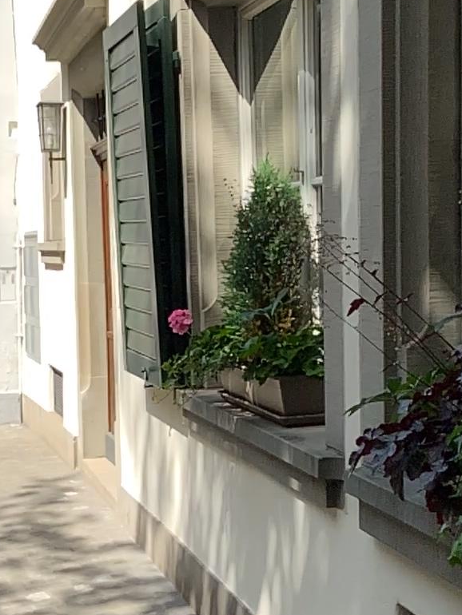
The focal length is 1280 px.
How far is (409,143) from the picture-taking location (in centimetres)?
303

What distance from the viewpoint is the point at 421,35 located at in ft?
9.88

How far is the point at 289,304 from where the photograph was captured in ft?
13.3

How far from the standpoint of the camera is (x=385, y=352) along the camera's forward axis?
297cm

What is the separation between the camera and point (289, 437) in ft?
12.0

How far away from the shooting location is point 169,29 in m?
5.00
